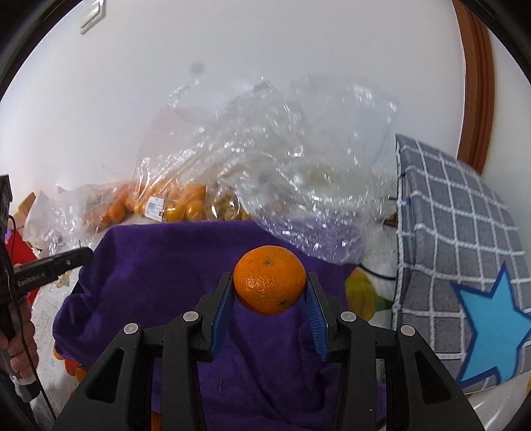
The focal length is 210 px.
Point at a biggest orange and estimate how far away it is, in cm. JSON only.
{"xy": [269, 276], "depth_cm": 10.4}
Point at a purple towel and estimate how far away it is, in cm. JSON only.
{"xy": [268, 379], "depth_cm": 13.0}
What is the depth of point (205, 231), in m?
0.24
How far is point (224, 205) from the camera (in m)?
0.27
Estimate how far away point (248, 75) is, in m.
0.27
